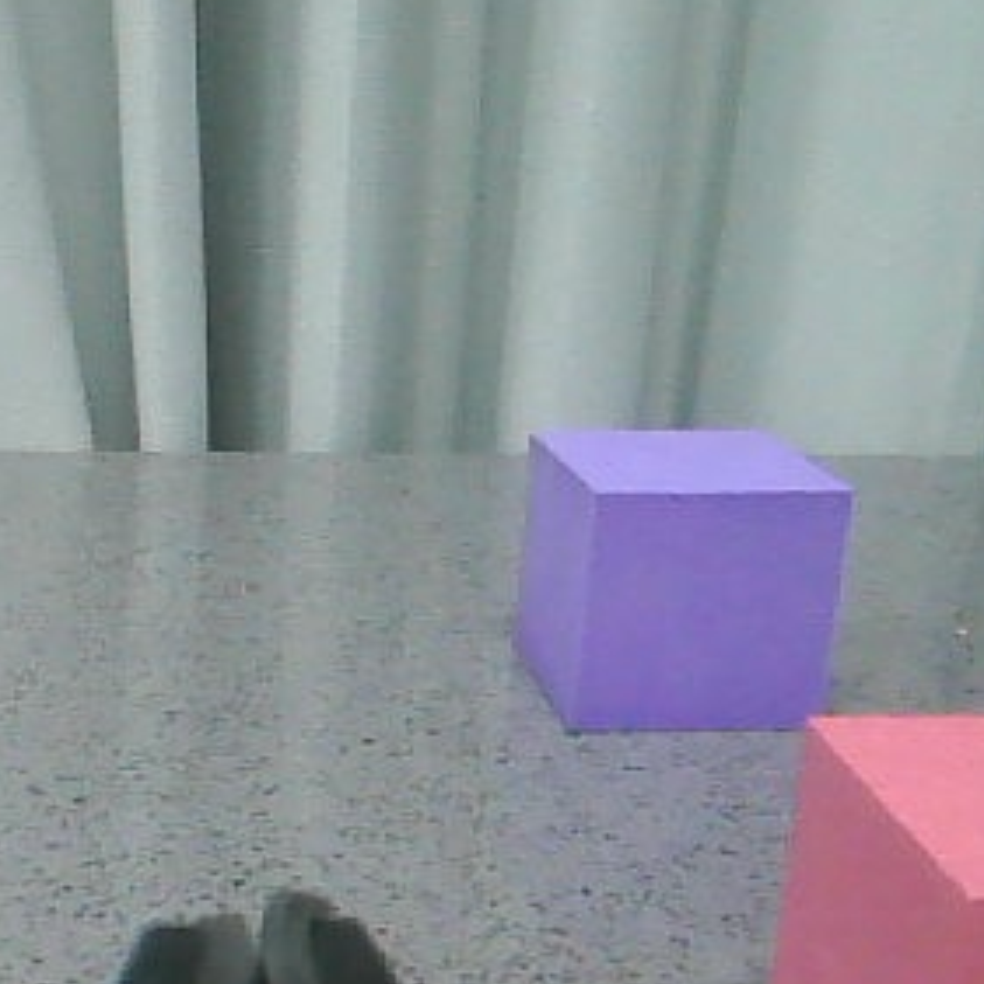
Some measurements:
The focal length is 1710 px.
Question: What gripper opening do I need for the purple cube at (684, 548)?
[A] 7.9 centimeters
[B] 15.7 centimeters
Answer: [A] 7.9 centimeters

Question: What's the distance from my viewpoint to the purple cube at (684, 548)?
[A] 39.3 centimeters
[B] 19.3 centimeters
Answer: [A] 39.3 centimeters

